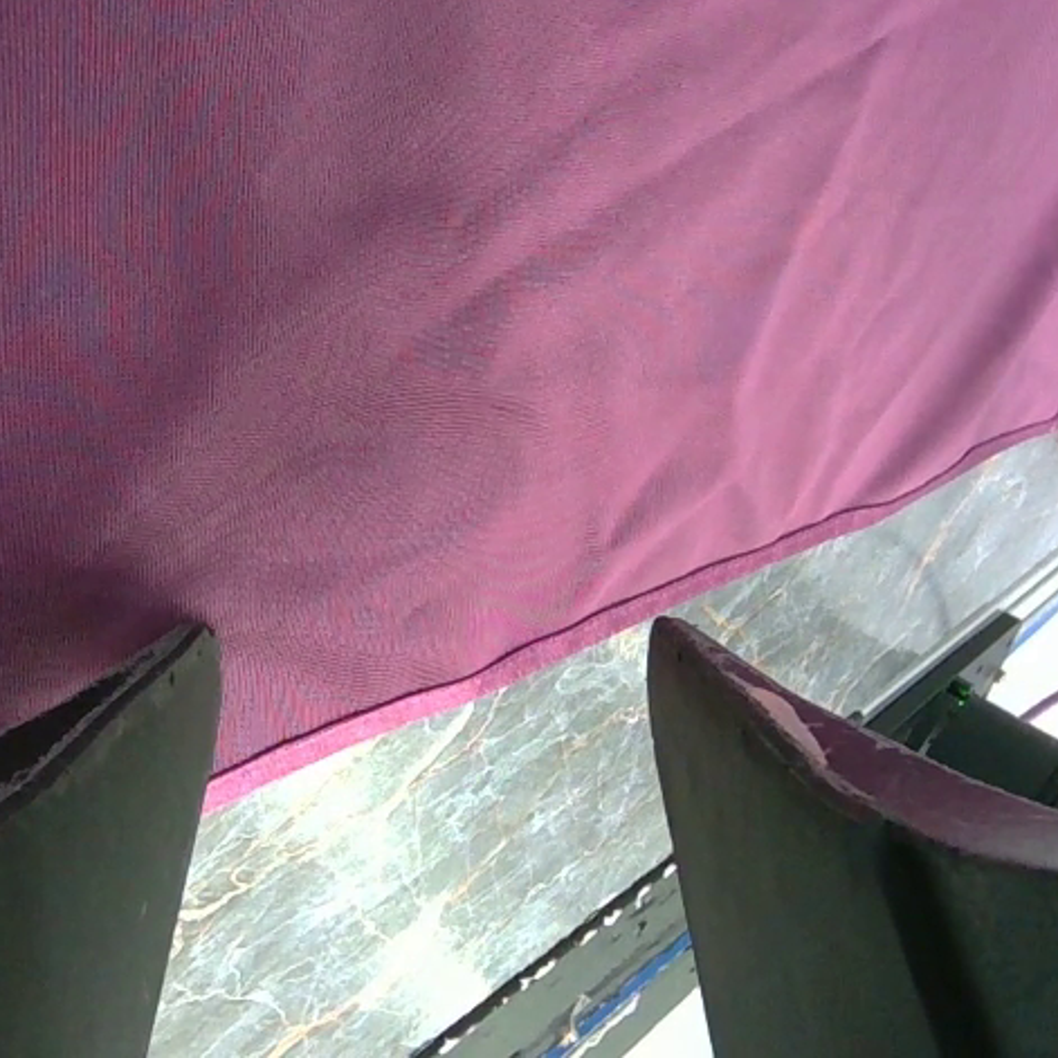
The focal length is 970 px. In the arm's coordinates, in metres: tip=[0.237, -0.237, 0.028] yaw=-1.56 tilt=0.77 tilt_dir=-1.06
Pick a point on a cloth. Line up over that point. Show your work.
Cloth: pixel (360, 317)
Going straight down, the gripper lands at: (334, 576)
Error right in the image ≈ 0.006 m
Error up in the image ≈ 0.044 m
Image right, in the arm's axes = (cos(yaw), sin(yaw)) = (cos(-1.56), sin(-1.56)) = (0.011, -1.000)
Image up, in the arm's axes = (-sin(yaw), cos(yaw)) = (1.000, 0.011)
Move = error right × image right + error up × image up = 0.006 × (0.011, -1.000) + 0.044 × (1.000, 0.011) = (0.044, -0.006) m
New position = tip + move = (0.237, -0.237) + (0.044, -0.006) = (0.281, -0.243) m
Distance to move = √(0.044² + (-0.006)²) = 0.044 m
Lined up before moving (within 0.02 m)? 0.044 ≥ 0.02, so no
